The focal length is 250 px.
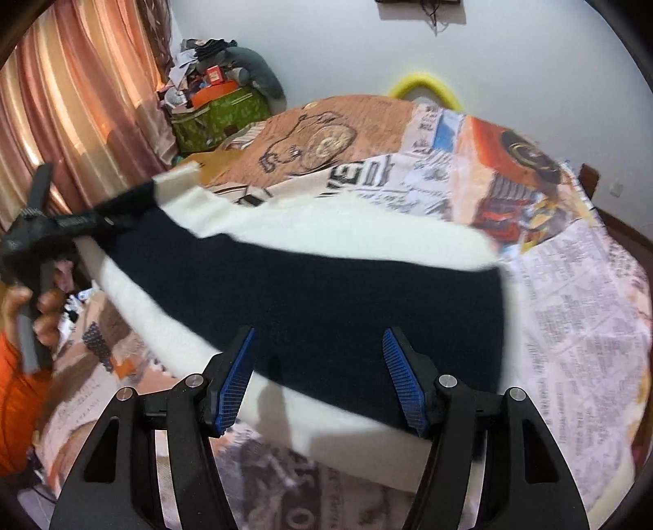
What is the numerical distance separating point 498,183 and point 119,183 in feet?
5.890

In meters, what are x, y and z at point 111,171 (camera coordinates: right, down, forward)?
(-1.293, -0.624, 1.088)

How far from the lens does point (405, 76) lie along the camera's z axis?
0.940 metres

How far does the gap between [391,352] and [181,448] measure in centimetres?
8.9

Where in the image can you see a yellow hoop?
(425, 84)

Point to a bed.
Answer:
[571, 306]

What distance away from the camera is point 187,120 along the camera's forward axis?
123.5 cm

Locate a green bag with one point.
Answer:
[216,116]

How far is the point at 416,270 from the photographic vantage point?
0.168 meters

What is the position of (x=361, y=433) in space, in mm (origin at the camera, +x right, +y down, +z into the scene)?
(21, 79, 103)

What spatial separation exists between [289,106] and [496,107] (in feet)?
4.075

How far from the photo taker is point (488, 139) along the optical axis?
377mm

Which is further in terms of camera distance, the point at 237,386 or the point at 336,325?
the point at 336,325

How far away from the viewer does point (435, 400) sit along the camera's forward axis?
66 mm

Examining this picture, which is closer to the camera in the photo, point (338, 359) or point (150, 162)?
point (338, 359)

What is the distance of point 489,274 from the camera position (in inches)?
6.26

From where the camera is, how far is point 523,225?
0.178 m

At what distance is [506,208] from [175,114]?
1.823 metres

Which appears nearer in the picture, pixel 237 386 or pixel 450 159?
pixel 237 386

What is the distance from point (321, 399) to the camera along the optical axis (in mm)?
118
